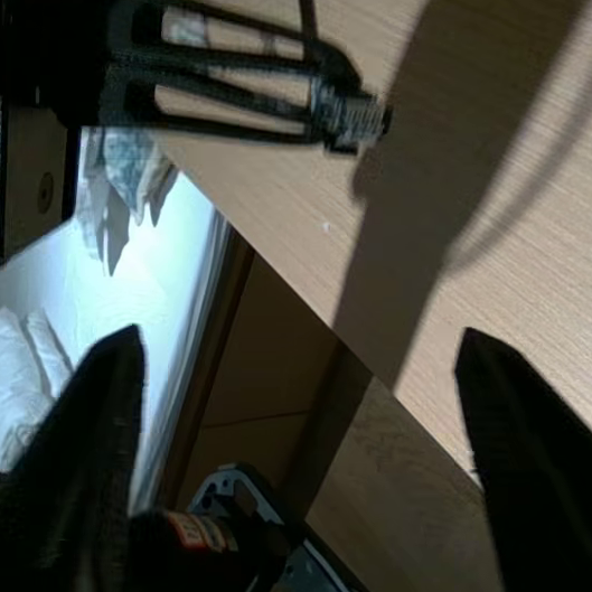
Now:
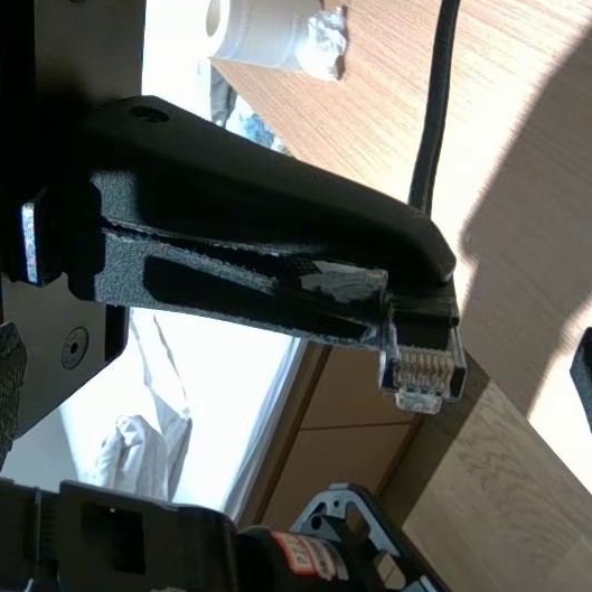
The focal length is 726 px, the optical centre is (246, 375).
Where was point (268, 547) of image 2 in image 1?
[159, 527]
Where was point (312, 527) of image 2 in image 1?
[204, 506]
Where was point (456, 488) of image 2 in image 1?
[354, 471]
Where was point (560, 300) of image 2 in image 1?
[403, 276]
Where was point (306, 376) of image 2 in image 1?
[202, 373]
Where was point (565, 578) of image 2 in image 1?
[457, 545]
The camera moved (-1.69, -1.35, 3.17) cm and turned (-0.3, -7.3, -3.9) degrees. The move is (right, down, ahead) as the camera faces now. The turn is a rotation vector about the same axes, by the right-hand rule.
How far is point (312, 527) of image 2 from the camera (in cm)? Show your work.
Same point in image 1: (204, 506)
Lens distortion: small
Corrected for the turn = (204, 506) rotated by (0.3, 7.3, 3.9) degrees = (288, 502)
Parallax in y = 502 − 527 = -25 px
Pixels from centre = 502 − 375 = 127 px
Depth = (focal length × move down − pixels from centre × move ahead) ÷ parallax = (726 × (-1.35) − 127 × 3.17) ÷ (-25) = (-980.1 − 402.59) ÷ (-25) = -1382.69 ÷ (-25) = 55.3 cm
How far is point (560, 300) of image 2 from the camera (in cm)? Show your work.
Same point in image 1: (403, 276)
Lens distortion: small
Corrected for the turn = (403, 276) rotated by (0.3, 7.3, 3.9) degrees = (510, 283)
Parallax in x = 510 − 560 = -50 px
Pixels from centre = 510 − 246 = 264 px
Depth = (focal length × move right − pixels from centre × move ahead) ÷ parallax = (726 × (-1.69) − 264 × 3.17) ÷ (-50) = (-1226.94 − 836.88) ÷ (-50) = -2063.82 ÷ (-50) = 41.3 cm
